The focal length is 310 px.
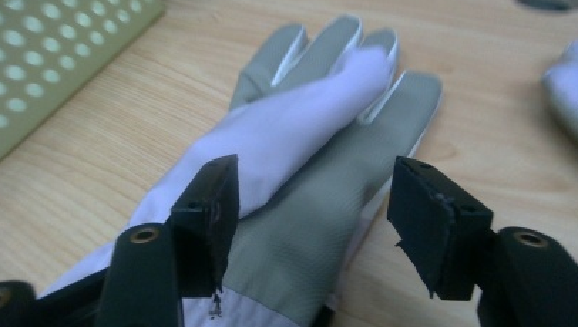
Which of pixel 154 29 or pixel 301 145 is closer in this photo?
pixel 301 145

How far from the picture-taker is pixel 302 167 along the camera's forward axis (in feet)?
0.468

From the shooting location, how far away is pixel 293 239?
12.3 cm

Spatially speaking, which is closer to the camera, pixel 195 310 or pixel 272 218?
pixel 195 310

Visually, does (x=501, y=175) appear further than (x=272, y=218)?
Yes

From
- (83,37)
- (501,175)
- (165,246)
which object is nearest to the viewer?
(165,246)

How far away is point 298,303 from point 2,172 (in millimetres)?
220

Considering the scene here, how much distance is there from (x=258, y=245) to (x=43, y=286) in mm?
124

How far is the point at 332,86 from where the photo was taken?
0.132 meters

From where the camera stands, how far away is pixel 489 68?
0.653 ft

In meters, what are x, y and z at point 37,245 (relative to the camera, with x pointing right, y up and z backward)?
(-0.142, -0.046, -0.171)

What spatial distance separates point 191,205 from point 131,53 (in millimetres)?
240

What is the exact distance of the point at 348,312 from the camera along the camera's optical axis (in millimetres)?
133

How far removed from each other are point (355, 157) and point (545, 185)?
0.318ft

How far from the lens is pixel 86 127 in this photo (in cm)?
21.7

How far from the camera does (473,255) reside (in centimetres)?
6.9

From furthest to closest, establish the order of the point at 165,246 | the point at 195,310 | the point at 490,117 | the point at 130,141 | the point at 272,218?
the point at 130,141
the point at 490,117
the point at 272,218
the point at 195,310
the point at 165,246

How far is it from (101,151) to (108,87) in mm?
64

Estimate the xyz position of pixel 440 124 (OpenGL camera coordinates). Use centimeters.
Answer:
(8.8, 2.3, -18.0)

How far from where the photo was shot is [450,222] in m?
0.069

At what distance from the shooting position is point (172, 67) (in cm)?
24.1

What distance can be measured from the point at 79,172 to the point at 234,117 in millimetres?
117

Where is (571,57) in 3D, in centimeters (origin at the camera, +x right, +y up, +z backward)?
(15.0, 5.7, -16.7)
